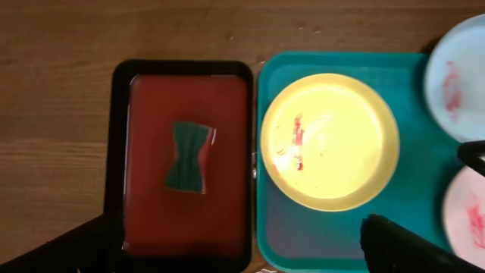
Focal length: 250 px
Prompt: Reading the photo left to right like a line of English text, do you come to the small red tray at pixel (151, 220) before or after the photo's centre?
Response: before

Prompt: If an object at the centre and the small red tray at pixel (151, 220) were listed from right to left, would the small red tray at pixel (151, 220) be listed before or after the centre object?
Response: after

